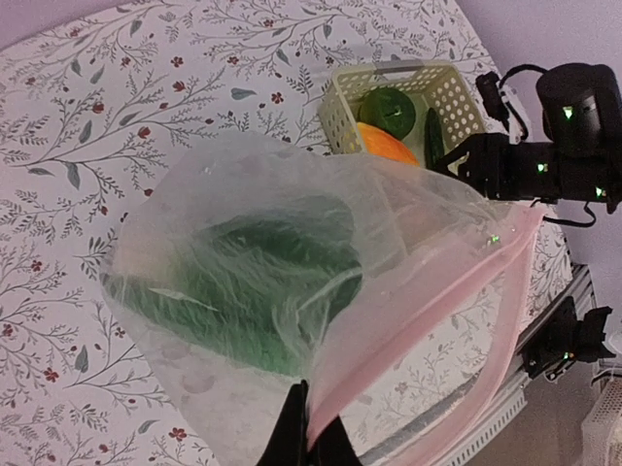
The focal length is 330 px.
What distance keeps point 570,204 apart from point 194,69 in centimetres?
73.7

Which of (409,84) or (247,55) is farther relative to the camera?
(409,84)

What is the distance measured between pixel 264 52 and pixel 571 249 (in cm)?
75.5

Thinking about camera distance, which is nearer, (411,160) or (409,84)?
(411,160)

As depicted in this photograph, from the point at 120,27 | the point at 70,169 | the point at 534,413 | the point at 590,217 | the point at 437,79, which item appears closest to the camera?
the point at 70,169

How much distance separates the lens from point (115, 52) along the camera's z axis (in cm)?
34.5

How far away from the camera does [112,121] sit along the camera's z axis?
13.23 inches

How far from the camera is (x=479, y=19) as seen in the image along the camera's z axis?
575 millimetres

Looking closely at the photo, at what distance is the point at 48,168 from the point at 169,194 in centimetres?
16.5

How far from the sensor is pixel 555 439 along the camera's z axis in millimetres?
483

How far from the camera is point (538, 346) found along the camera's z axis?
47.4 cm

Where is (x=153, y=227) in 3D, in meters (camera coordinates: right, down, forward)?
(-0.160, -0.001, 0.319)

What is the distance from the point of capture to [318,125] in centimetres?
41.2

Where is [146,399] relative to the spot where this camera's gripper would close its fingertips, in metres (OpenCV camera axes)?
(-0.179, 0.137, 0.211)

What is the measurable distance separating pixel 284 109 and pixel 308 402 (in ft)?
1.246

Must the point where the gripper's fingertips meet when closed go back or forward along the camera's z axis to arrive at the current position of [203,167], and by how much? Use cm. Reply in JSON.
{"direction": "forward", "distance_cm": 26.1}

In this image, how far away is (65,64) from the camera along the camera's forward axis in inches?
12.70

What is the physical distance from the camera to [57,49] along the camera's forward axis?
320 millimetres

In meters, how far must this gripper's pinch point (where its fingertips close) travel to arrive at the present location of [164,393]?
0.300

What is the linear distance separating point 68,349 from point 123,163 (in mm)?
222

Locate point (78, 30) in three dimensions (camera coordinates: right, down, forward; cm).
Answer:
(-32.4, -28.0, 33.2)

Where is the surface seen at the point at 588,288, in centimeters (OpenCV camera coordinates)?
(64.7, 13.8, 56.6)

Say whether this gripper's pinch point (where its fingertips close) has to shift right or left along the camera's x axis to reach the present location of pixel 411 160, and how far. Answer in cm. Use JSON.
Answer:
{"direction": "right", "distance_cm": 12.6}

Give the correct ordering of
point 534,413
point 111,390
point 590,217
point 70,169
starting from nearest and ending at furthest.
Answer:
point 111,390
point 70,169
point 534,413
point 590,217

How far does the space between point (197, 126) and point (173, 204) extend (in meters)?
0.102

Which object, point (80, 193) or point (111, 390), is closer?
point (111, 390)

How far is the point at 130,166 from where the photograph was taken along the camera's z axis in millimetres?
337
